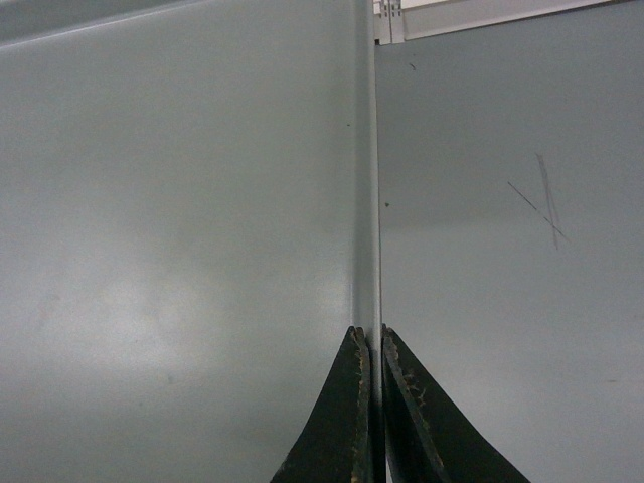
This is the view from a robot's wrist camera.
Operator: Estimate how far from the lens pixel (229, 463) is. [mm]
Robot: 104
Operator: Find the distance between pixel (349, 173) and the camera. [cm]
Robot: 12.9
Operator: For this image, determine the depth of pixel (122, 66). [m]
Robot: 0.179
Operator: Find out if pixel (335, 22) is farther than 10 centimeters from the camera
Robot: Yes.
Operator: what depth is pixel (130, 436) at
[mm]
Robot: 113
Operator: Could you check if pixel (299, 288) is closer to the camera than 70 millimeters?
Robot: No.
